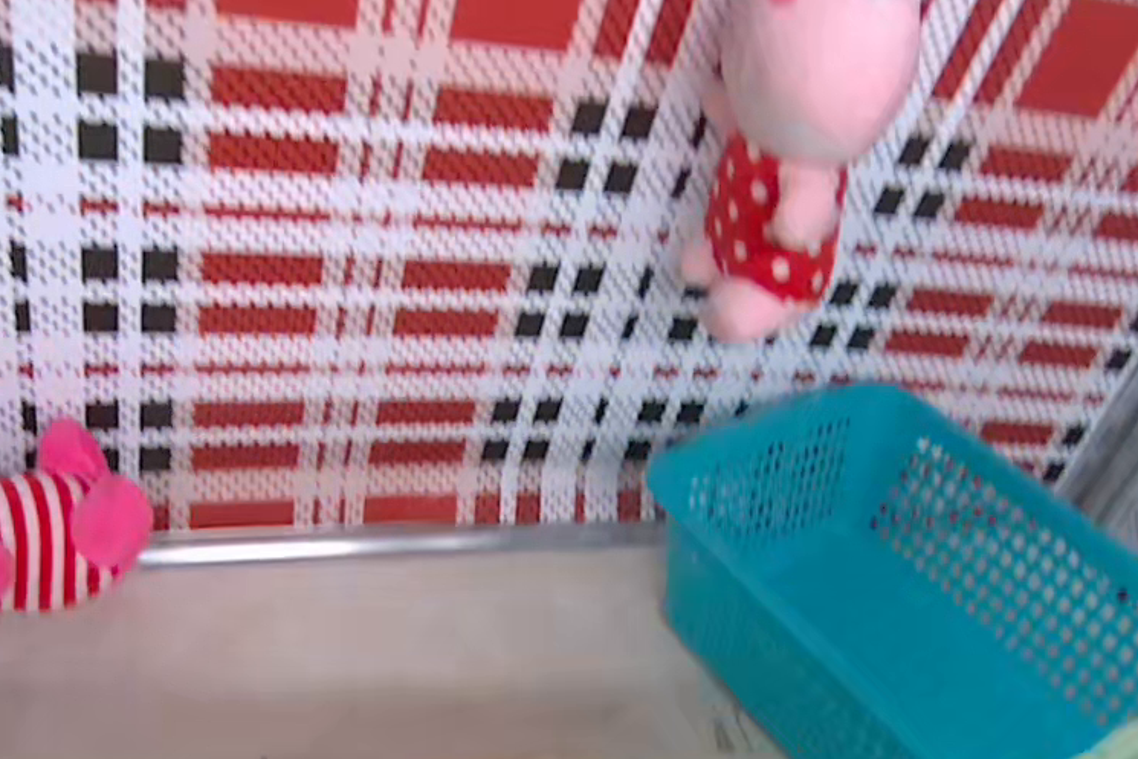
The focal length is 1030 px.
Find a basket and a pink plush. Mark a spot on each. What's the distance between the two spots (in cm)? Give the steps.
Basket: pixel (929, 623), depth: about 70.5 cm
Pink plush: pixel (827, 6), depth: about 45.5 cm
Difference in the image plane: about 34.6 cm
Depth difference = 70.5 - 45.5 = 25.0 cm
Straight-line distance = sqrt(difference in the image plane^2 + depth difference^2) = sqrt(34.6^2 + 25.0^2) = 42.7 cm
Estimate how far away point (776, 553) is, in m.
0.72
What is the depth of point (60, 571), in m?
0.54
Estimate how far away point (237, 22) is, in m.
0.49
